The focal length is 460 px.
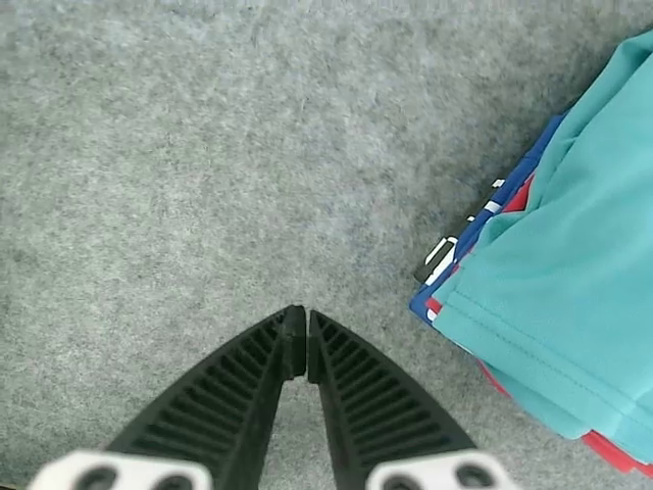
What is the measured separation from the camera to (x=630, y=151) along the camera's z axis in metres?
0.181

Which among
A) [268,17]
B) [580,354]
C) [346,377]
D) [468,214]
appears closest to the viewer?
[346,377]

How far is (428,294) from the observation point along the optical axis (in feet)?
0.750

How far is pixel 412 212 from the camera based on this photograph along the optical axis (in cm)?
24.0

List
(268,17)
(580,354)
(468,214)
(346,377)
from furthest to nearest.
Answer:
(468,214)
(268,17)
(580,354)
(346,377)

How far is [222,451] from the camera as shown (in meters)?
0.081

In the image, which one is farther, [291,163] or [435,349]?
[435,349]

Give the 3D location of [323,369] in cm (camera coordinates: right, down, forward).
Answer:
(-0.3, 3.0, 11.1)

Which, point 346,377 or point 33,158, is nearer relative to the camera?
point 346,377

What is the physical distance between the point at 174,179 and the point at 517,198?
164mm

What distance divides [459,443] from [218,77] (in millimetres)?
194

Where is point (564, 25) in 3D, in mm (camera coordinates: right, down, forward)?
(112, -108, 226)

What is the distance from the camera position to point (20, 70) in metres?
0.210

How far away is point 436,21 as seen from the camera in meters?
0.222

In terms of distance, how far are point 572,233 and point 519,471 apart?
173 millimetres

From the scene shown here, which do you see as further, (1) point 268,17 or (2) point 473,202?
(2) point 473,202

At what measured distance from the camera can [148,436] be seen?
8.1 centimetres

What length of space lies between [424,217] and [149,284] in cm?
14.7

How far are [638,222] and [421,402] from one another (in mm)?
147

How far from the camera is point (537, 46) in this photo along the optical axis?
22.8 centimetres

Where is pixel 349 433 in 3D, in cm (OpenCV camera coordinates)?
(0.2, 3.6, 8.8)

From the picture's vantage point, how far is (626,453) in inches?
8.35

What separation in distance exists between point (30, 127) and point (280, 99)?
0.117 metres
